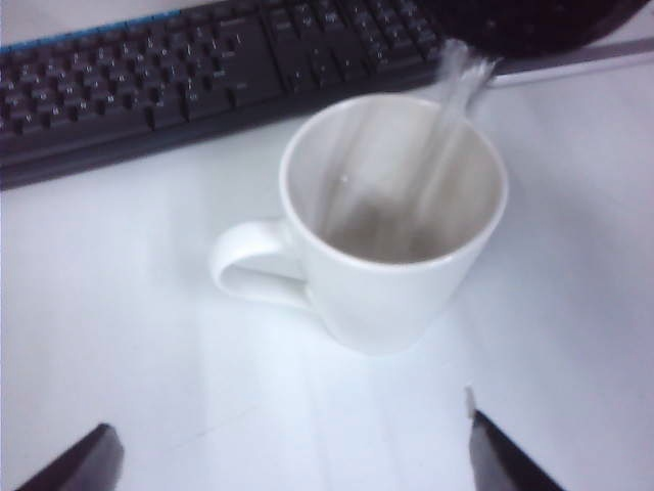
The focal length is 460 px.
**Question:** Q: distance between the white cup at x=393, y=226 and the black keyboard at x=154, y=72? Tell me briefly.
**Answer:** My estimate is 22.5 centimeters.

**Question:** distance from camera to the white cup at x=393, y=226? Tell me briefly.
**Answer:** It's about 26.2 centimeters away.

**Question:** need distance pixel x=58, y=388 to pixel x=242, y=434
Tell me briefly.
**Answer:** About 10.8 centimeters, straight-line.

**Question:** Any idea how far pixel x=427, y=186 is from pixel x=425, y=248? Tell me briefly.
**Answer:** approx 4.2 centimeters

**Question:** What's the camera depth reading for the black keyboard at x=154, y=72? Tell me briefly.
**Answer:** Depth: 35.0 centimeters.

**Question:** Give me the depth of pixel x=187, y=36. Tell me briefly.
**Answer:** Close to 36.9 centimeters.

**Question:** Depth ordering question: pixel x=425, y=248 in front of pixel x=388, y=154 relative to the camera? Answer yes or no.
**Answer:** no

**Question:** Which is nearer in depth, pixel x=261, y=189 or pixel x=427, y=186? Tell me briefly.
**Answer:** Pixel x=427, y=186 is nearer.

